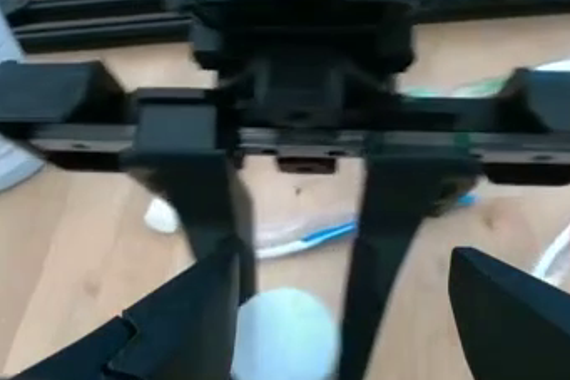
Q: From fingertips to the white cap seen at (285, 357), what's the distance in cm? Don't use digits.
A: Two centimetres.
